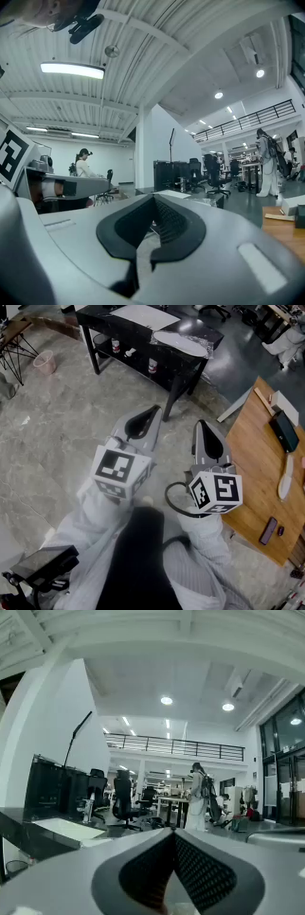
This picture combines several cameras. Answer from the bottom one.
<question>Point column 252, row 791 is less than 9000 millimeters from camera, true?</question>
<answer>yes</answer>
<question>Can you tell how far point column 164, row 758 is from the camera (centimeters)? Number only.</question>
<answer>658.7</answer>
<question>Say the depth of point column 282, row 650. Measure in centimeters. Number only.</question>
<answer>99.6</answer>
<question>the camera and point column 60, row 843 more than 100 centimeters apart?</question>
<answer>no</answer>
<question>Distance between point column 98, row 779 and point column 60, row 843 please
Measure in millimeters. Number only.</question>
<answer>2479</answer>
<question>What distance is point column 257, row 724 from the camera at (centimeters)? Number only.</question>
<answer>537.0</answer>
